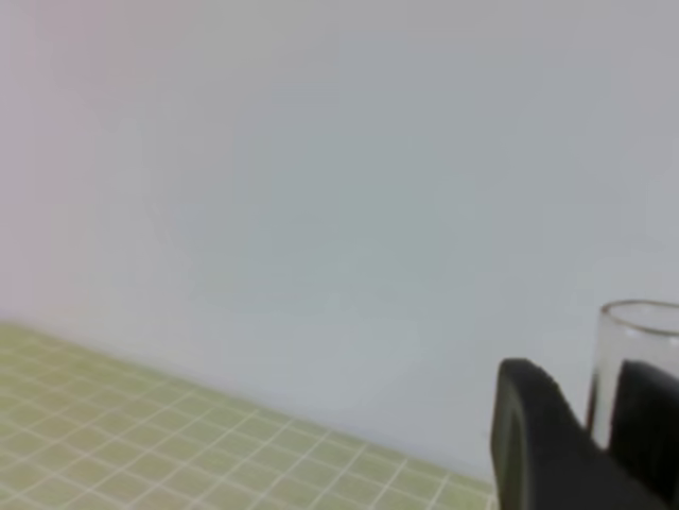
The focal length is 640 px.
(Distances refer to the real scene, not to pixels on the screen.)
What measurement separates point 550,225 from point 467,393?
19.2 cm

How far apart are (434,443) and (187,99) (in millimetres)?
477

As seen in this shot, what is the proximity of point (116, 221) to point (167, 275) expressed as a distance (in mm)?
106

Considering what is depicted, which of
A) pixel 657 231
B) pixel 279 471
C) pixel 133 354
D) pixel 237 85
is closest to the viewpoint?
pixel 657 231

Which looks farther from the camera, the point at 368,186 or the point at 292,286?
the point at 292,286

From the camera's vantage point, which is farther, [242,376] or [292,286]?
[242,376]

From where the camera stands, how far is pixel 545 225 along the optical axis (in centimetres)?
59.1

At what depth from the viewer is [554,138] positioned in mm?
573

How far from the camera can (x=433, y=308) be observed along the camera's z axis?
663mm

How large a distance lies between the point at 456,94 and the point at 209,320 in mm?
408

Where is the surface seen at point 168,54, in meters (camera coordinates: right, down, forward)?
(-0.186, -0.253, 0.754)

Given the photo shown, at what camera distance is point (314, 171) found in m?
0.69

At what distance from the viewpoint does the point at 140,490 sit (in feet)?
2.03

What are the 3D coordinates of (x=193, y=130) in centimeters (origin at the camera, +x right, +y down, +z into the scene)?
(-15.8, -16.8, 75.9)

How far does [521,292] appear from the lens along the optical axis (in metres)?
0.62

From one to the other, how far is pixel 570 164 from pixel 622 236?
0.08 m

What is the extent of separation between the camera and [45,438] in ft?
2.28

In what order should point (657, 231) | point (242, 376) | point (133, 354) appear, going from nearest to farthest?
point (657, 231) < point (242, 376) < point (133, 354)

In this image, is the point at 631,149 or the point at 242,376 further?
the point at 242,376

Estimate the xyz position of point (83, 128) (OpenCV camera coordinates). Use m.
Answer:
(-0.321, -0.190, 0.851)

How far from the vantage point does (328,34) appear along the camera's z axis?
2.132 ft

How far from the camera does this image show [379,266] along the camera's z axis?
2.232 feet

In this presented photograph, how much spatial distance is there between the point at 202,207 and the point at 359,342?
0.25 meters
